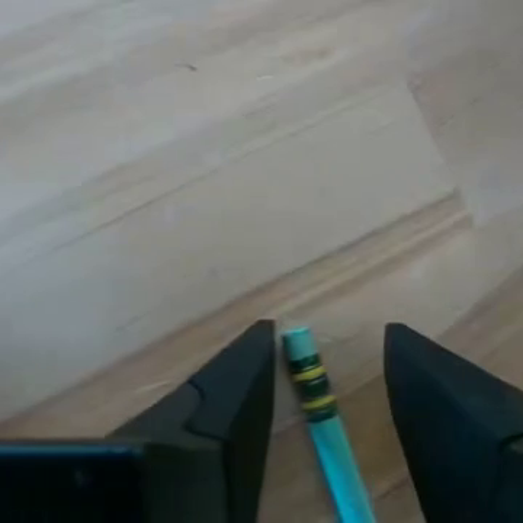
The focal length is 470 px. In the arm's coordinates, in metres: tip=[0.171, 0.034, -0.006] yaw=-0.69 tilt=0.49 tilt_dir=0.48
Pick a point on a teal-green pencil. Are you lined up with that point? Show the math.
Teal-green pencil: pixel (317, 411)
Spot straight below the gripper: (335, 347)
Error right in the picture ≈ -0.004 m
Error up in the picture ≈ -0.015 m
Picture right, in the arm's axes = (cos(yaw), sin(yaw)) = (cos(-0.69), sin(-0.69)) = (0.771, -0.637)
Picture up, in the arm's axes = (-sin(yaw), cos(yaw)) = (0.637, 0.771)
Move = error right × picture right + error up × picture up = -0.004 × (0.771, -0.637) + (-0.015) × (0.637, 0.771) = (-0.013, -0.009) m
Target = tip + move = (0.171, 0.034) + (-0.013, -0.009) = (0.158, 0.025) m
Distance to move = √((-0.013)² + (-0.009)²) = 0.016 m
Lined up (within 0.02 m)? 0.016 < 0.02, so yes
